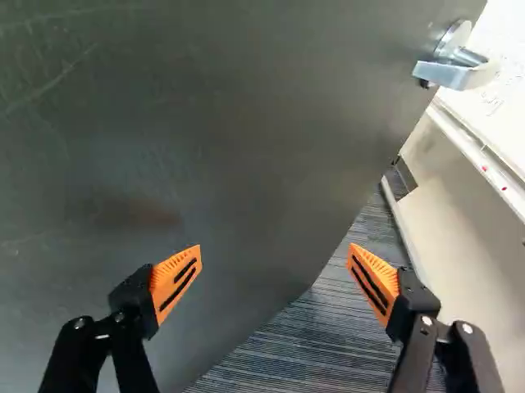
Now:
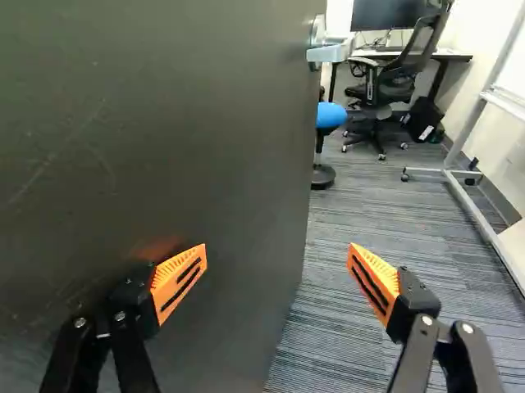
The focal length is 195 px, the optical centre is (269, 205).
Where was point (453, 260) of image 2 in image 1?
[361, 219]
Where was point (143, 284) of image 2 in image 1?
on the gripper
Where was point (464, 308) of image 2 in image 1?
hidden
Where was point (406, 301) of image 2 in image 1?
on the gripper
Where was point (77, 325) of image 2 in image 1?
on the gripper
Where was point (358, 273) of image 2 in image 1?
on the gripper
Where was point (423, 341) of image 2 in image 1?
on the gripper
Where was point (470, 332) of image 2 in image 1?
on the gripper
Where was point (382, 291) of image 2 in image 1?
on the gripper
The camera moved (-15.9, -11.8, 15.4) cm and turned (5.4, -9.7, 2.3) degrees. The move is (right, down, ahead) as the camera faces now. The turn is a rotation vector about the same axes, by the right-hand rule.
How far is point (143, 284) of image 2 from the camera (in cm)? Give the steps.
Same point in image 1: it moves with the camera, so can't triangulate
Estimated depth ≈ 12.6 cm
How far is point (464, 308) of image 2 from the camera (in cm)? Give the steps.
Same point in image 1: hidden, so can't triangulate
Estimated depth ≈ 90.0 cm
